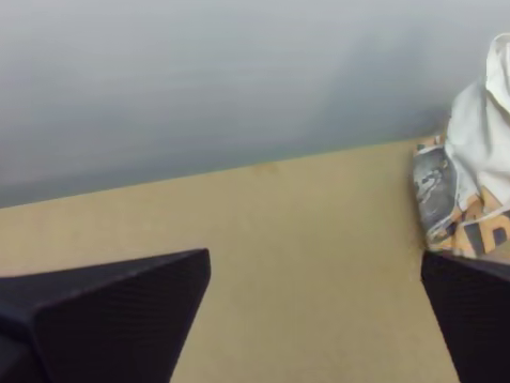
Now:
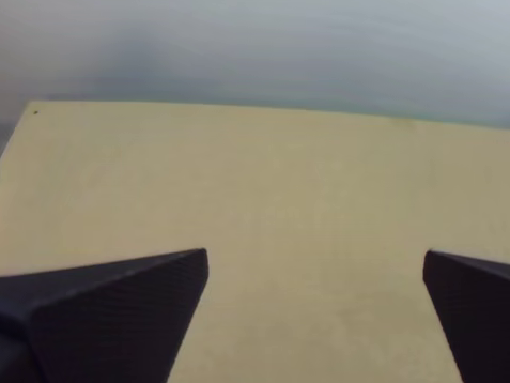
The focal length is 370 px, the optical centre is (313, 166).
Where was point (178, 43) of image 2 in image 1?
[28, 129]
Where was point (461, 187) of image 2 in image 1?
[338, 230]
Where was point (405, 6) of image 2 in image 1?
[252, 39]
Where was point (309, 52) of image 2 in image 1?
[160, 109]
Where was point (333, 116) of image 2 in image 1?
[190, 179]
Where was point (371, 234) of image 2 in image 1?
[244, 312]
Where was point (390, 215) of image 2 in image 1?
[262, 285]
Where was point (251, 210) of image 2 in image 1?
hidden
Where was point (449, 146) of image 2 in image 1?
[321, 182]
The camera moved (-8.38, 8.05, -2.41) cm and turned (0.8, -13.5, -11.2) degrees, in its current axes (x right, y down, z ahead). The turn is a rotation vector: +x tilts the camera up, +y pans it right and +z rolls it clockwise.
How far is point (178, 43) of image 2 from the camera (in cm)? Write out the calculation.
Same point in image 1: (28, 129)
Lens distortion: too large to triangulate
Depth: about 56.4 cm
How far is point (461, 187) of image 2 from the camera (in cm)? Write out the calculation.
Same point in image 1: (338, 230)
Lens distortion: too large to triangulate
Depth: about 51.0 cm
